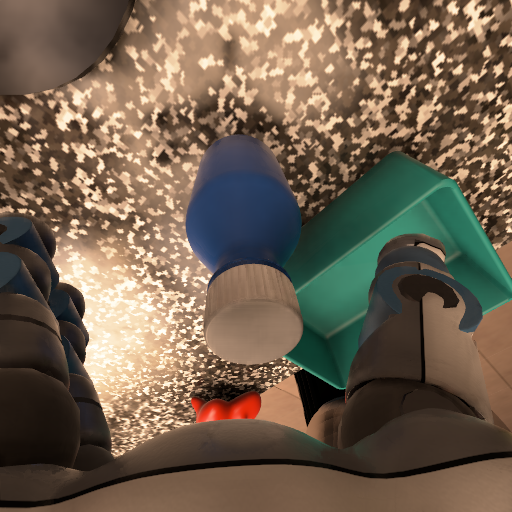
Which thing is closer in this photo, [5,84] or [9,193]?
[5,84]

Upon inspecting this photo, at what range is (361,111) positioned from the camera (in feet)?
0.591

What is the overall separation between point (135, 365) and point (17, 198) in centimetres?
20.0

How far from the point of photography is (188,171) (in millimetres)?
193

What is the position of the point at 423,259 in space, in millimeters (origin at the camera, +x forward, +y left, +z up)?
(95, -57, -1)

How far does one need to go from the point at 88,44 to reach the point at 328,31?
0.413 ft

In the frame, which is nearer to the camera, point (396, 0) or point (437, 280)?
point (437, 280)

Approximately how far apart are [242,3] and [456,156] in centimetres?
17.2

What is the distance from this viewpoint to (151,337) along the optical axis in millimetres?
286

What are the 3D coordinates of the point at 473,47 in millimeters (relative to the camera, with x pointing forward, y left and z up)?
(165, -128, 122)

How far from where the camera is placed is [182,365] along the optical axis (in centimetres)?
31.6

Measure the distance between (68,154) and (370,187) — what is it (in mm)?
198

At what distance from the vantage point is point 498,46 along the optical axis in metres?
0.166

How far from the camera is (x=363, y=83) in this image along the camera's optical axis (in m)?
0.171

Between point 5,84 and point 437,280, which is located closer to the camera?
point 437,280

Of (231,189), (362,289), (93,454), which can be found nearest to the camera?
(93,454)

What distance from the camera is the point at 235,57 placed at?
0.521ft

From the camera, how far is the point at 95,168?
187 mm

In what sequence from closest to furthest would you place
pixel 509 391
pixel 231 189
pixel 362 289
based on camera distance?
pixel 231 189
pixel 362 289
pixel 509 391

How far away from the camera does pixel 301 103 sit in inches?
6.88

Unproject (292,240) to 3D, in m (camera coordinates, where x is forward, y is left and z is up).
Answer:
(0.122, -0.016, 0.007)

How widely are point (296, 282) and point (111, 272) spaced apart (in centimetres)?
15.6

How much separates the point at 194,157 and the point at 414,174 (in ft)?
0.449
